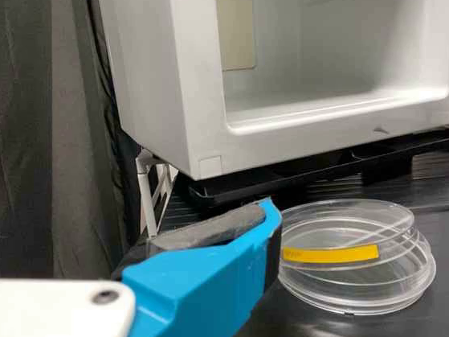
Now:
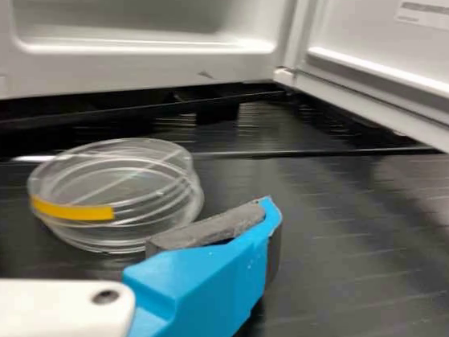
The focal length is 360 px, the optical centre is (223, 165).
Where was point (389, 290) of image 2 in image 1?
out of view
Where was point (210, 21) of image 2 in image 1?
[363, 79]
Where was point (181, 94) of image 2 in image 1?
[355, 153]
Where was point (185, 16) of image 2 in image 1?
[336, 81]
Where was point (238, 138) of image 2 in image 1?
[432, 190]
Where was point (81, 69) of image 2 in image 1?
[274, 142]
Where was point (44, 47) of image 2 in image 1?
[246, 128]
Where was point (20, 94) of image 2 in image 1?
[230, 170]
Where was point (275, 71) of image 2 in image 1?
out of view
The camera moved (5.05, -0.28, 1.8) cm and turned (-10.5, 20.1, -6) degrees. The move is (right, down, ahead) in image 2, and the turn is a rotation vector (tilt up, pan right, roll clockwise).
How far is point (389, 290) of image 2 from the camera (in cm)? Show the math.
In image 1: out of view, so can't triangulate
Depth ≈ 19.0 cm
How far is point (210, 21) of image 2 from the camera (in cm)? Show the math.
In image 1: (363, 79)
Lens distortion: small
Without the rotation = (363, 79) rotated by (10.5, -20.1, 6) degrees = (245, 23)
Parallax in x = 245 − 210 = 35 px
Pixels from centre = 245 − 223 = 22 px
Depth = (focal length × move right − pixels from centre × move ahead) / parallax = (360 × 5.05 − 22 × 1.8) / 35 = (1818 − 39.6) / 35 = 1778.4 / 35 = 50.8 cm
